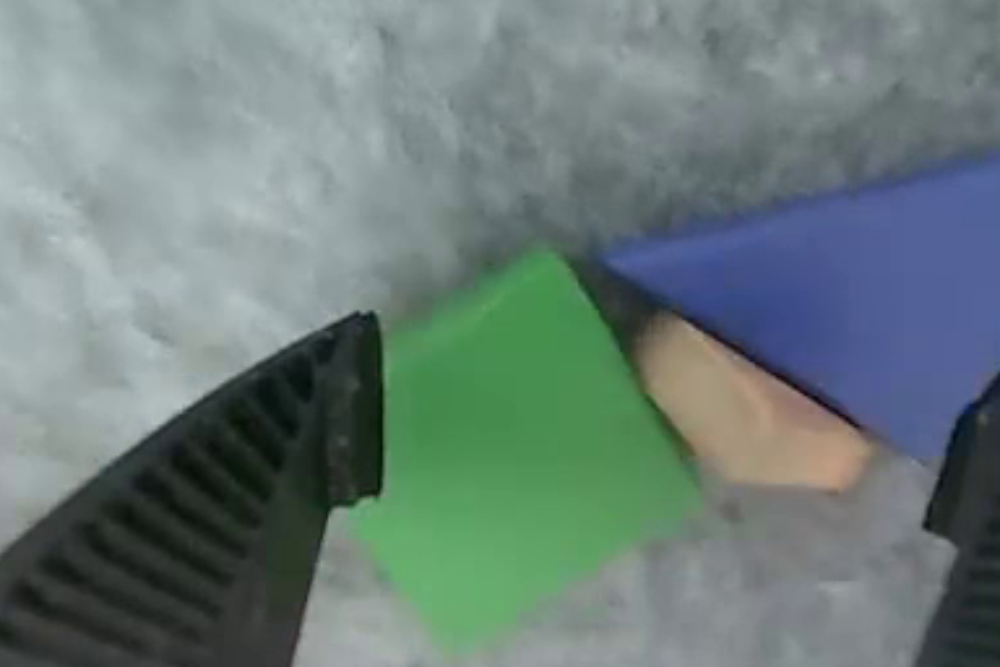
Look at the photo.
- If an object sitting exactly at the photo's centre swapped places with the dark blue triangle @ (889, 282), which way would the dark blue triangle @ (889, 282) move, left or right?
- left
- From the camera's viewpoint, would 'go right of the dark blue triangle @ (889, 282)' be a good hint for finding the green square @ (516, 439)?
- no
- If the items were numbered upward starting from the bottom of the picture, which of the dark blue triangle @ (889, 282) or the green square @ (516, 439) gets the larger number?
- the dark blue triangle
